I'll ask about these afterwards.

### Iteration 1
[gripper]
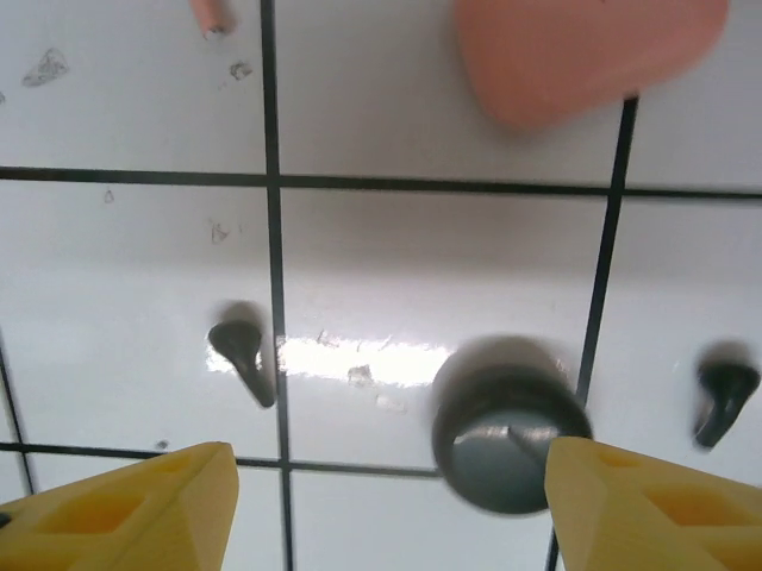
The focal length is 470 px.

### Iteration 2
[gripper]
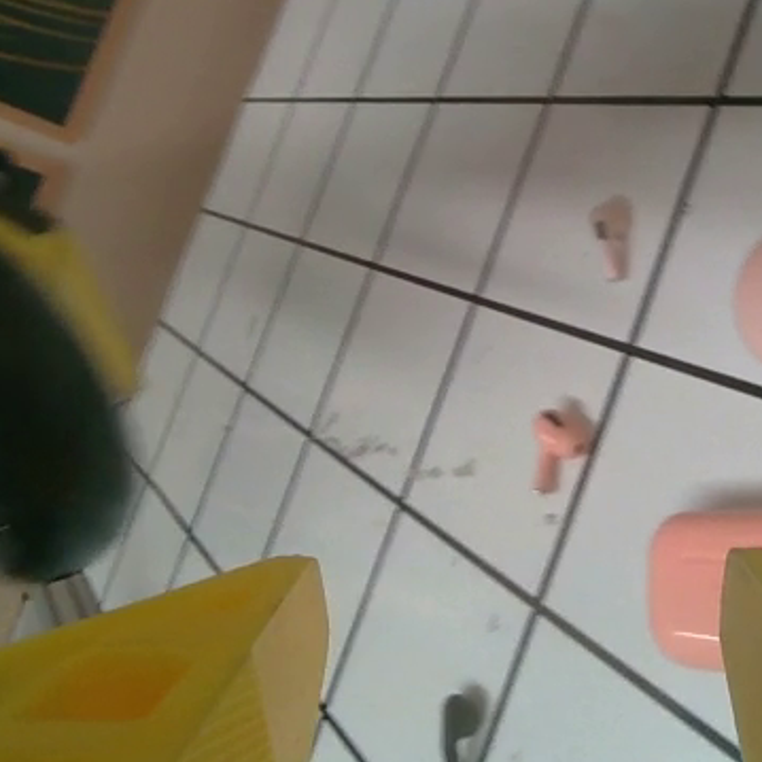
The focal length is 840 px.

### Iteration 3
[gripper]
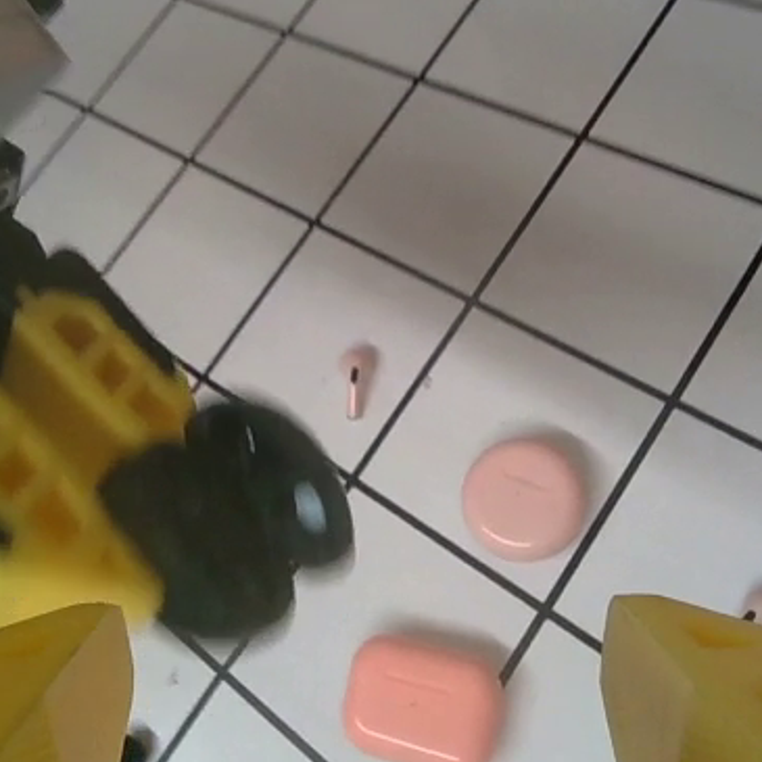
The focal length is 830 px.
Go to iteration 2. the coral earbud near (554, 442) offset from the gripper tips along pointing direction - 0.186 meters
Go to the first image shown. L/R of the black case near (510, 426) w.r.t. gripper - right
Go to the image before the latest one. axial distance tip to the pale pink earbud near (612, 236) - 0.234 meters
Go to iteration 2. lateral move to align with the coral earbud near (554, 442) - right: 0.016 meters
